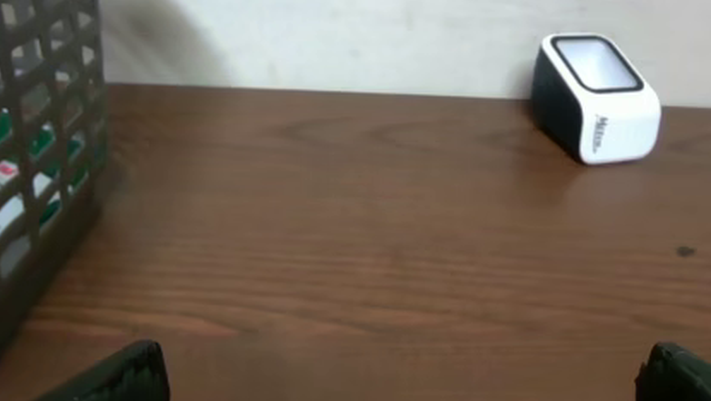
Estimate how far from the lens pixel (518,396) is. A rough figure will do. ~0.29 meters
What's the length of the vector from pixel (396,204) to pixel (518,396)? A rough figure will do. ~0.18 meters
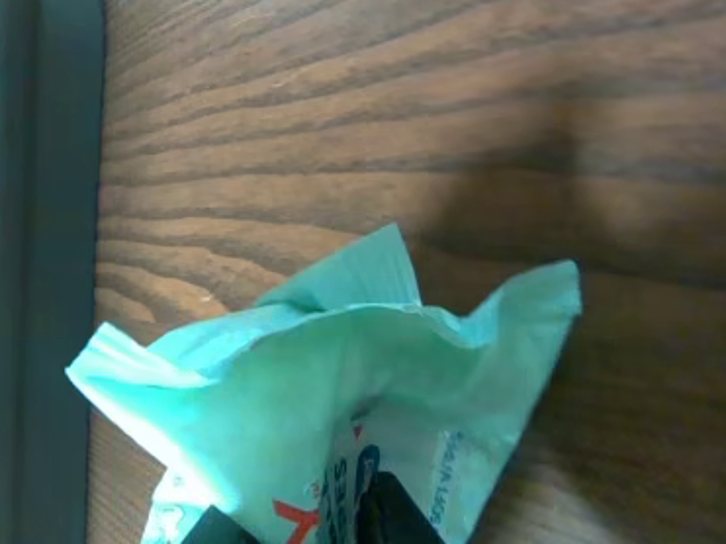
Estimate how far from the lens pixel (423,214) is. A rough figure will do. ~0.13 meters
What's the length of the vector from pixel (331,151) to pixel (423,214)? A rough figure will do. ~0.03 meters
